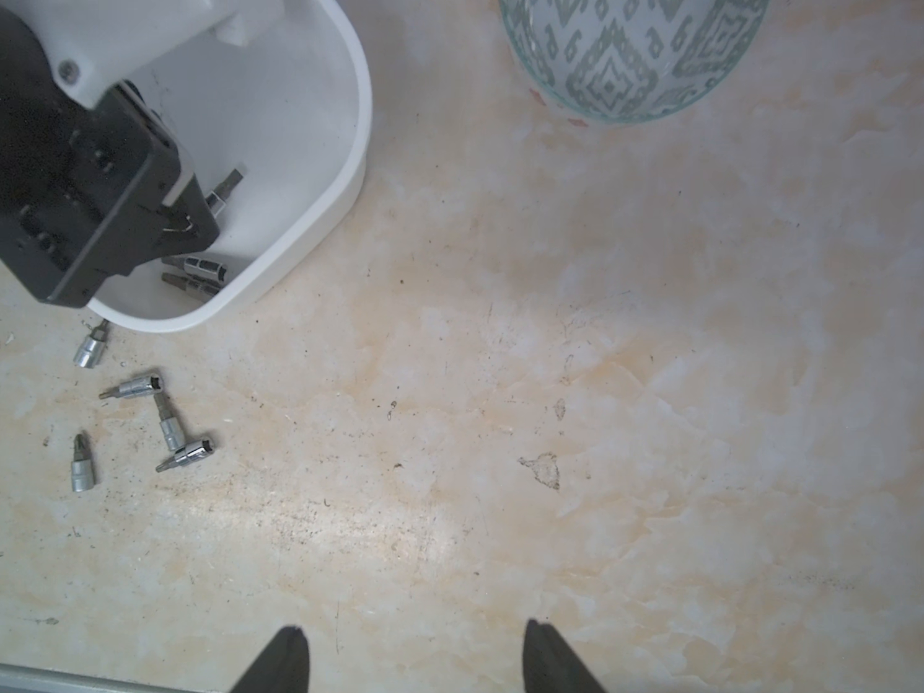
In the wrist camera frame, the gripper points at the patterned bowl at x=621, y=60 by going up.
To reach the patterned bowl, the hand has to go right.
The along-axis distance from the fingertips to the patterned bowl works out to twenty-one centimetres.
